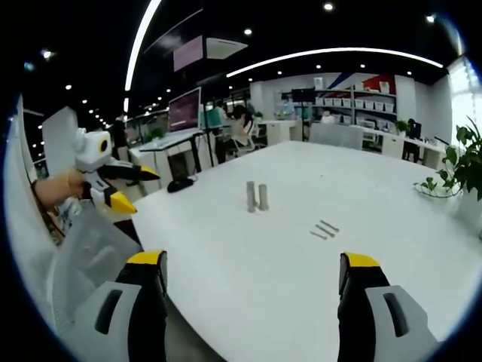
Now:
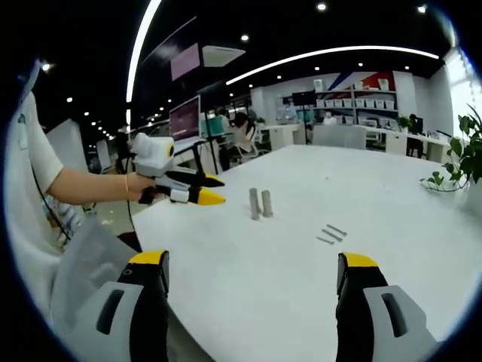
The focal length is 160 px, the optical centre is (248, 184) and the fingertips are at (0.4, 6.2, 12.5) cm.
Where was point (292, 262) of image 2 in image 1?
[287, 254]
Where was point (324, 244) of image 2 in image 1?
[317, 239]
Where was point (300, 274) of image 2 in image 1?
[294, 266]
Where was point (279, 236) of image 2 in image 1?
[274, 229]
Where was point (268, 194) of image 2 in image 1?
[265, 188]
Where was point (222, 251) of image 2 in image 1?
[218, 241]
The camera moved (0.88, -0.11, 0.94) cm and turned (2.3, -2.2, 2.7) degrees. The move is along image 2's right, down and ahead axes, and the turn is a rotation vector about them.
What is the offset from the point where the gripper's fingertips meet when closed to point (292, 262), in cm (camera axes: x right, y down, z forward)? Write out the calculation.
Match in image 1: (287, 254)
Lens distortion: too large to triangulate
Estimated depth ≈ 24.5 cm
Right of the camera ≈ 7.6 cm
Down from the camera ≈ 13.3 cm
Offset = (right, down, depth) − fingertips = (7.6, 13.3, 24.5) − (0.4, 6.2, 12.5) = (7.2, 7.1, 12.0) cm
Between the fingers? no
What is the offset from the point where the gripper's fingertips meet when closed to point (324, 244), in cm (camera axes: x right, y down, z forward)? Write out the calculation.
Match in image 1: (317, 239)
Lens distortion: too large to triangulate
Estimated depth ≈ 26.5 cm
Right of the camera ≈ 14.4 cm
Down from the camera ≈ 11.4 cm
Offset = (right, down, depth) − fingertips = (14.4, 11.4, 26.5) − (0.4, 6.2, 12.5) = (14.0, 5.2, 14.0) cm
Between the fingers? no
